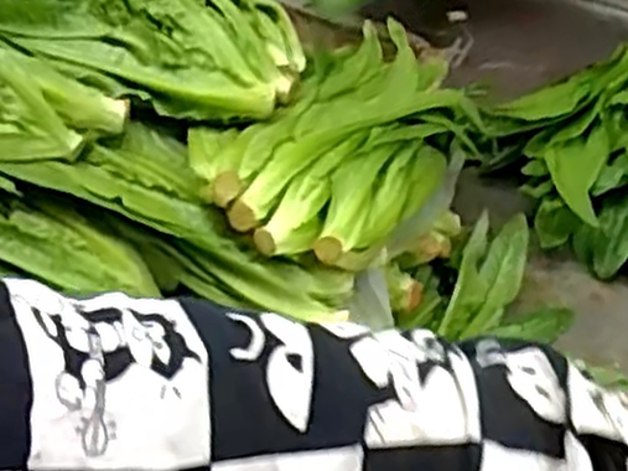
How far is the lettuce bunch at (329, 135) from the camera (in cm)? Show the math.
Edge pixels: (238, 231), (466, 92)
Physical span ≈ 16.9 cm
Apparent span = √((466 − 238)² + (231 − 92)²) = 267 px
Focal length ≈ 970 px
Distance from the camera = focal length × physical span / apparent span = 970 × 16.9 / 267 = 61.4 cm
